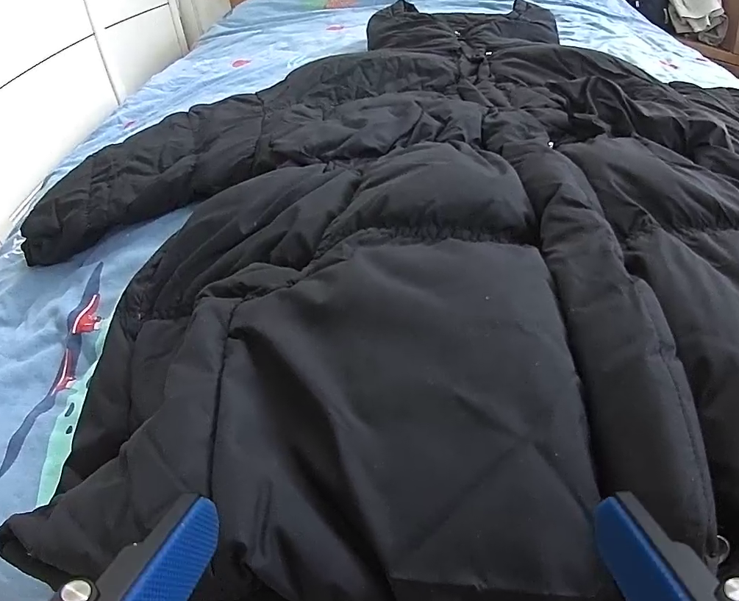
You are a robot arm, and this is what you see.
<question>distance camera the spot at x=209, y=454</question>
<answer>about 14.1 centimeters</answer>
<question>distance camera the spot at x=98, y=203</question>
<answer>about 41.2 centimeters</answer>
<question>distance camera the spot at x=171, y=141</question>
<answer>about 45.7 centimeters</answer>
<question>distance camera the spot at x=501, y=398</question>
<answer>about 14.9 centimeters</answer>
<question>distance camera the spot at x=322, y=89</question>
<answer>about 49.2 centimeters</answer>
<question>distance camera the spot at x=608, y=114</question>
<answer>about 33.7 centimeters</answer>
